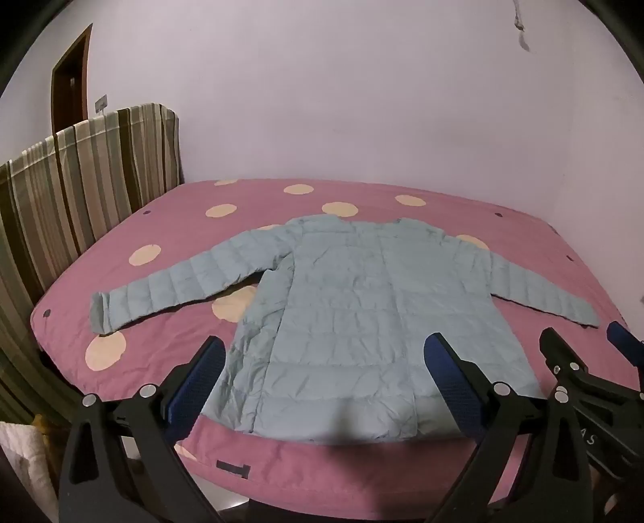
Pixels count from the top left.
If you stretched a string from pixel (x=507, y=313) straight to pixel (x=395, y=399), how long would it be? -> Roughly 32.4 centimetres in a straight line.
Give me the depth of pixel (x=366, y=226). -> The depth is 61.8 centimetres.
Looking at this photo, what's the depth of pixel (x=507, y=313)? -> I'd estimate 39.5 centimetres.
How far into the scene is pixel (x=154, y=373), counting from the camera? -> 28.5 centimetres.
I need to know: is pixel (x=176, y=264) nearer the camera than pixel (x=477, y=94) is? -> Yes
